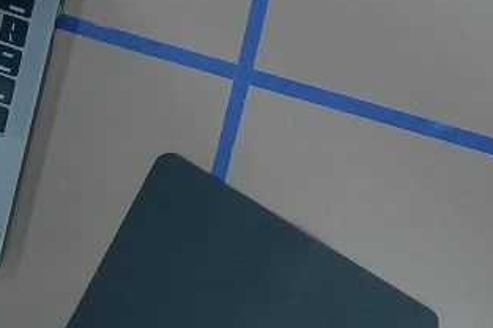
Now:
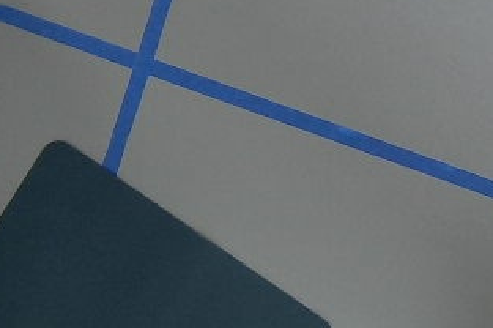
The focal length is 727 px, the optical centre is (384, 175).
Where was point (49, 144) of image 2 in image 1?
[160, 156]
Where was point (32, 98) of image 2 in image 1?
[141, 114]
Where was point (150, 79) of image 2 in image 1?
[251, 89]
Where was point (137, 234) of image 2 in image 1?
[248, 236]
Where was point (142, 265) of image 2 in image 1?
[254, 266]
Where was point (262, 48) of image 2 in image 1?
[355, 51]
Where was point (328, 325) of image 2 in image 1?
[434, 314]
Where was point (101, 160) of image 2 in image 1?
[210, 168]
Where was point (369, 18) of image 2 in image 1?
[458, 14]
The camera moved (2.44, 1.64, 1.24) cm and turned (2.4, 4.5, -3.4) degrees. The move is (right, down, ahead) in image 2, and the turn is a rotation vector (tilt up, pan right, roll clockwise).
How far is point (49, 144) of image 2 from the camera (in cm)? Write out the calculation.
Same point in image 1: (160, 156)
Lens distortion: small
With the camera's turn undone = (160, 156) rotated by (-2.4, -4.5, 3.4) degrees = (97, 171)
Disparity in x = 97 - 49 = 48 px
Pixels from centre = 97 - 384 = -287 px
Depth = (focal length * move right - pixels from centre * move ahead) / disparity = (727 * 2.44 - (-287) * 1.24) / 48 = (1773.88 - (-355.88)) / 48 = 2129.76 / 48 = 44.4 cm
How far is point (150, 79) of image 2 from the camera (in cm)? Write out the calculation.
Same point in image 1: (251, 89)
Lens distortion: small
With the camera's turn undone = (251, 89) rotated by (-2.4, -4.5, 3.4) degrees = (196, 109)
Disparity in x = 196 - 150 = 46 px
Pixels from centre = 196 - 384 = -188 px
Depth = (focal length * move right - pixels from centre * move ahead) / disparity = (727 * 2.44 - (-188) * 1.24) / 46 = (1773.88 - (-233.12)) / 46 = 2007 / 46 = 43.6 cm
